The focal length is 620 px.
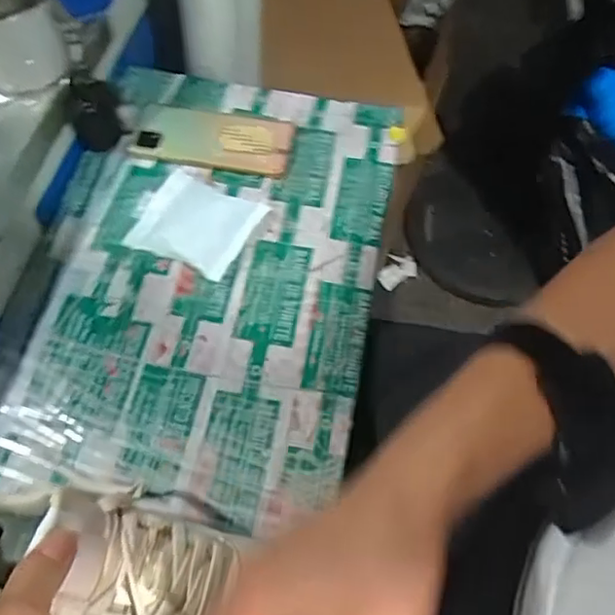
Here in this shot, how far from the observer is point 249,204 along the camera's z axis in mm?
614

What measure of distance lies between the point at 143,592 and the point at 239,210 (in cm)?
36.3

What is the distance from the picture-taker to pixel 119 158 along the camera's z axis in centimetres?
64.4

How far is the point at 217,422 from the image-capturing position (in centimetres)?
50.3

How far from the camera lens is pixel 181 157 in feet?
2.11

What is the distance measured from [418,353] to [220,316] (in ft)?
0.59

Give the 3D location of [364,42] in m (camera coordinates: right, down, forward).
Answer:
(0.126, -0.587, 1.372)

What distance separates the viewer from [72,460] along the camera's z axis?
0.48m

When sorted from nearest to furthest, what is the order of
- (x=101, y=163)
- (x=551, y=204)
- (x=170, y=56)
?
(x=101, y=163)
(x=170, y=56)
(x=551, y=204)

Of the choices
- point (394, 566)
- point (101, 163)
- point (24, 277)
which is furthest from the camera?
point (101, 163)

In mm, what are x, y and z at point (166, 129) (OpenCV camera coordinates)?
(-149, -188, 656)

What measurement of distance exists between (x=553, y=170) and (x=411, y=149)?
496 millimetres

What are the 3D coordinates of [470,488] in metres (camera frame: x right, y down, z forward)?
(0.075, 0.083, 0.283)

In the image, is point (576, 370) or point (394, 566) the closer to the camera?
point (394, 566)

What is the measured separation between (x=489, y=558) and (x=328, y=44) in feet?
4.03

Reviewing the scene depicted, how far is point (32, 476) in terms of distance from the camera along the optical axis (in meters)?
0.48

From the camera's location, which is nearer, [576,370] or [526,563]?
[576,370]

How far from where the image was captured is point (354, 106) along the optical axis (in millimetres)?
687

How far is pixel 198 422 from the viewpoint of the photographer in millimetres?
503

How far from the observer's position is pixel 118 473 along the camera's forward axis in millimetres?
478

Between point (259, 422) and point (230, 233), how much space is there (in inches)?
7.59

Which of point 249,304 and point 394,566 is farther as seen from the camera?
point 249,304

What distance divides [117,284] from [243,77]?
1.344ft
